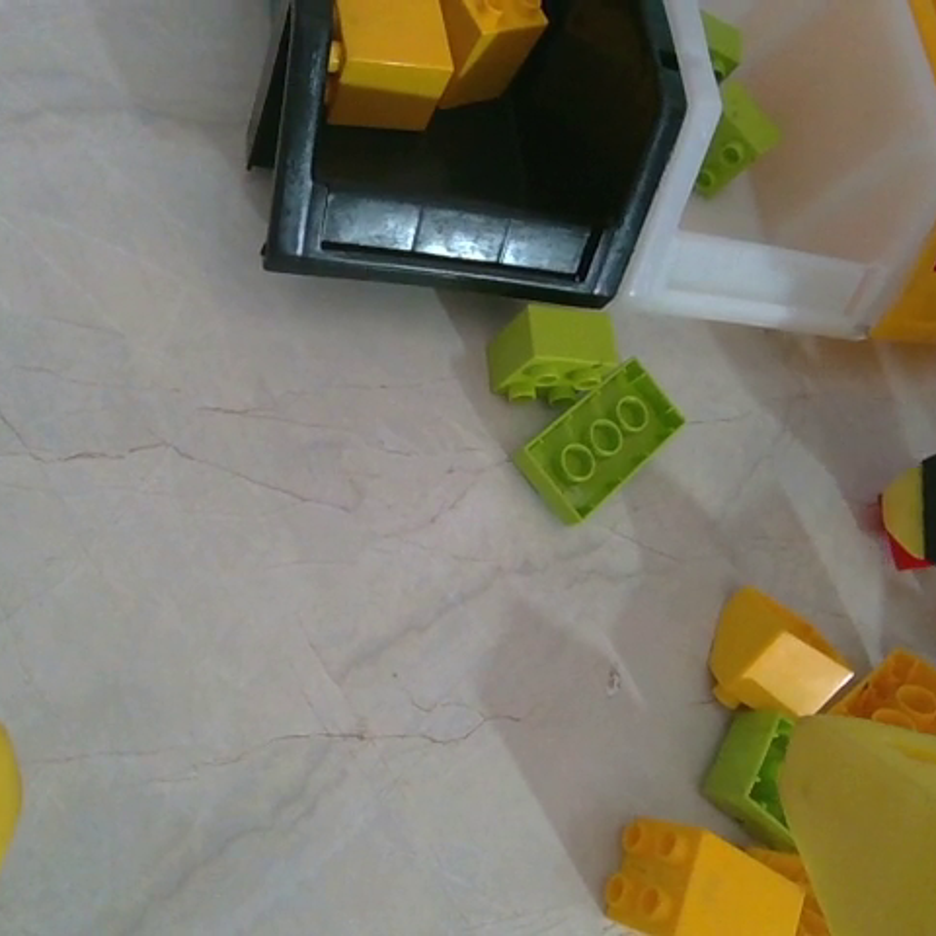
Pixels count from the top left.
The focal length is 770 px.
In a top-to-bottom list of what's in the photo, would the green brick at <613, 429> be placed after the yellow brick at <492, 34>? -> yes
If rows were numbered upward starting from the bottom edge, which of the yellow brick at <492, 34> or the green brick at <613, 429> would be in a higher-numbered row? -> the yellow brick
